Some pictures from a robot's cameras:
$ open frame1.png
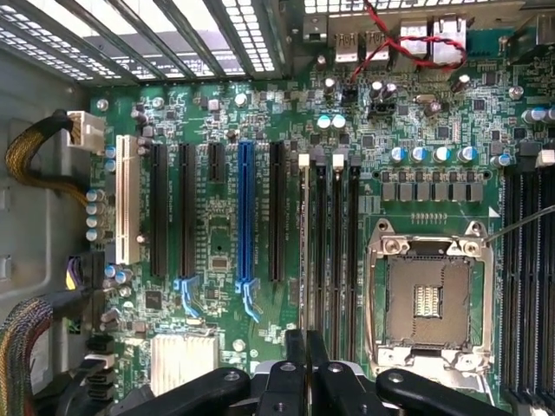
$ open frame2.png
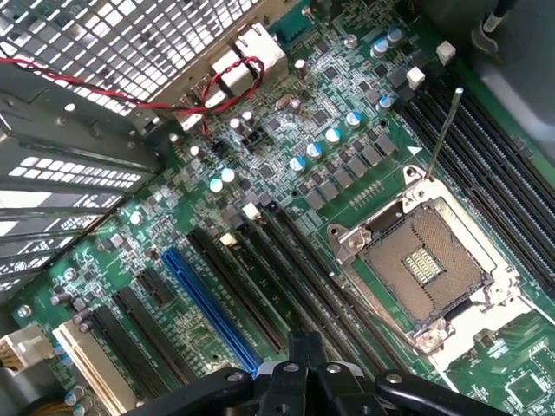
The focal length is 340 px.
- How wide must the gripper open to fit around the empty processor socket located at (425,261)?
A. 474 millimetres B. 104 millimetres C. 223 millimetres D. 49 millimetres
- D
